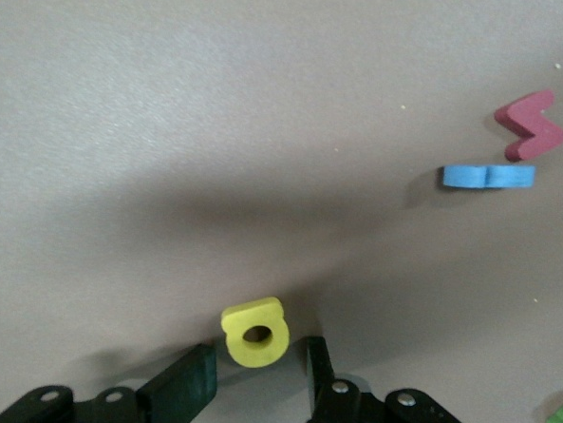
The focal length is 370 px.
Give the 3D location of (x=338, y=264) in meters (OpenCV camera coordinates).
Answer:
(0.023, 0.022, 0.152)

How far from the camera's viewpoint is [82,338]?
13.7cm

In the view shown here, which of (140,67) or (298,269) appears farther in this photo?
(298,269)

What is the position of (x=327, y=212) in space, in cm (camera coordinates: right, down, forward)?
(1.8, 0.0, 14.8)

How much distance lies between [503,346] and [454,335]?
28 millimetres

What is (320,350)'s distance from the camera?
0.143 m

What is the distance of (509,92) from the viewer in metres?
0.155

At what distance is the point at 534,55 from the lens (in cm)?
15.5

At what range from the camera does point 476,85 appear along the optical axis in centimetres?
15.2

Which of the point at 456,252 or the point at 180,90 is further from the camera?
the point at 456,252

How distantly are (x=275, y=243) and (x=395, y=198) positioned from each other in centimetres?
5.3

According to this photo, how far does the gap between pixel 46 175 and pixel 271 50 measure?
0.091m

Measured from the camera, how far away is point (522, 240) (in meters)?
0.167

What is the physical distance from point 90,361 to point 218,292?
0.055m

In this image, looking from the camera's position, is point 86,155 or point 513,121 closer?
point 86,155

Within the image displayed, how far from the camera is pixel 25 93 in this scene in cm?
12.3

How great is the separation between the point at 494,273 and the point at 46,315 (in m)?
0.187

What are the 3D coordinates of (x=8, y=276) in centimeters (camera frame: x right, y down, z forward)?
(-9.8, 2.3, 12.9)

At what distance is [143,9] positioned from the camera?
0.126 meters

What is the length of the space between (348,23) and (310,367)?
13.0cm

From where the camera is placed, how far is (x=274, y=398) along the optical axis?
6.11 inches
